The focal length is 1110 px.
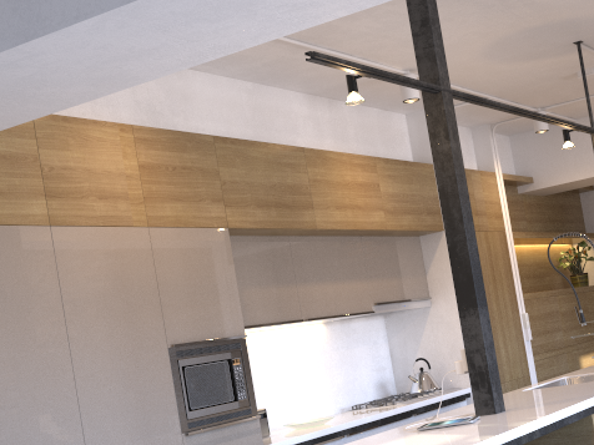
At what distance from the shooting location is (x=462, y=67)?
268 inches

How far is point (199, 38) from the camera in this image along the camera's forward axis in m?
3.30

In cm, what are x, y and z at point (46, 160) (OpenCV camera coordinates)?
(-103, -25, 476)

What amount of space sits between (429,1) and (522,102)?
3493mm

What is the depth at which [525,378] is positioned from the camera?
8.50m

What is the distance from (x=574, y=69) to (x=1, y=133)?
4111 millimetres

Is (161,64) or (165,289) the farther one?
(165,289)

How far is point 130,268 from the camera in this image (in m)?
5.04

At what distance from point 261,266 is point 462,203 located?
5.79 feet

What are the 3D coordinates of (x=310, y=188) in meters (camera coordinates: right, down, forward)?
(0.08, -0.19, 6.42)

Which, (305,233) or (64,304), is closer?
(64,304)

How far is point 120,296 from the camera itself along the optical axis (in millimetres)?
4950

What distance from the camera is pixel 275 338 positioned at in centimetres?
688

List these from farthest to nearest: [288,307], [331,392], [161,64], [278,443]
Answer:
1. [331,392]
2. [288,307]
3. [278,443]
4. [161,64]

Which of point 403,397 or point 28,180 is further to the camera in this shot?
point 403,397

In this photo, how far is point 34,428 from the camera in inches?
173

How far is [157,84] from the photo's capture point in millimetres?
5719

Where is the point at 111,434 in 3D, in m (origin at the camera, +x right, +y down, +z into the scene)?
(-0.78, 0.90, 4.73)

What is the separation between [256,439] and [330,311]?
1.36 meters

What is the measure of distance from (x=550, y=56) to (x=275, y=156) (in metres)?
1.94

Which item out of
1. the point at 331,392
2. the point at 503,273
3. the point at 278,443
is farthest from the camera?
the point at 503,273

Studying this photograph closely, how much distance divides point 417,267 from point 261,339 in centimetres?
152

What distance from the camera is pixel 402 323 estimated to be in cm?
796
